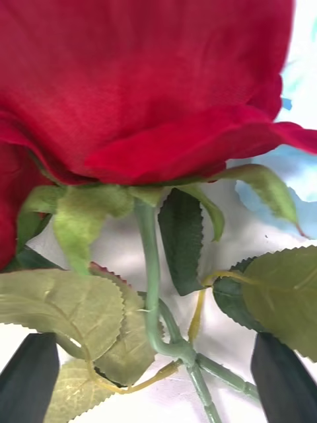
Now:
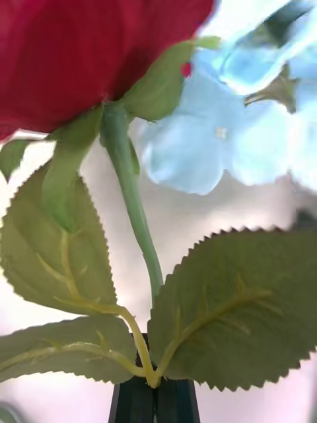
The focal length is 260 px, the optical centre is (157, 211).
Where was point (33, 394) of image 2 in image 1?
[110, 407]
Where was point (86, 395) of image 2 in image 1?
[168, 421]
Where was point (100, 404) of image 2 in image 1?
out of view
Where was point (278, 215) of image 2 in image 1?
out of view
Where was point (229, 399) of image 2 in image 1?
out of view
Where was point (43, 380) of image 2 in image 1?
[123, 395]
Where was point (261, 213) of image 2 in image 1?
out of view
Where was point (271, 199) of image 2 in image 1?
out of view
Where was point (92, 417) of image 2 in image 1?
out of view
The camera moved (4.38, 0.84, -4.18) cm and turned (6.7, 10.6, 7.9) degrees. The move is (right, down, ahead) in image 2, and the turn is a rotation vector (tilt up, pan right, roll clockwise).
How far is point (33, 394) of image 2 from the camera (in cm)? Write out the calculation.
Same point in image 1: (110, 407)
Lens distortion: too large to triangulate
Depth ≈ 15.6 cm
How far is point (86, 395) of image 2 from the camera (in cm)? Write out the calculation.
Same point in image 1: (168, 421)
Lens distortion: too large to triangulate
Depth ≈ 16.3 cm
